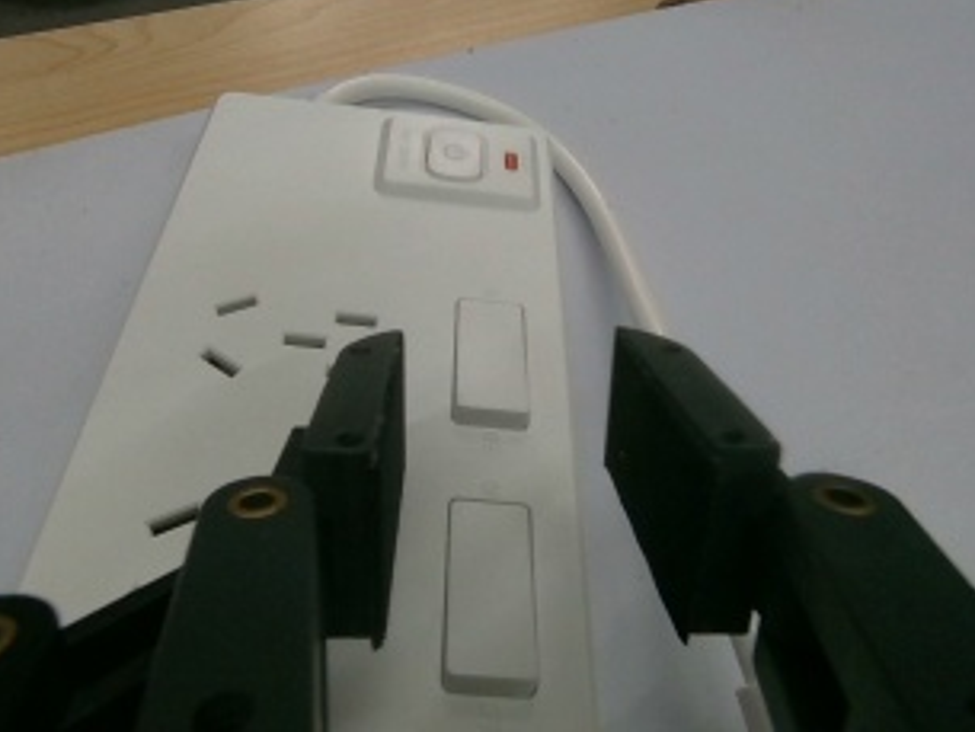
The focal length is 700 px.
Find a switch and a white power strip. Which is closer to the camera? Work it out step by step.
Switch: at (490, 580), depth ~ 10.8 cm
White power strip: at (359, 222), depth ~ 15.2 cm
Comparison: 10.8 < 15.2
Closer: switch
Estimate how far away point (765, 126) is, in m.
0.238
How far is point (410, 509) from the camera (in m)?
0.113
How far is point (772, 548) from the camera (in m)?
0.073
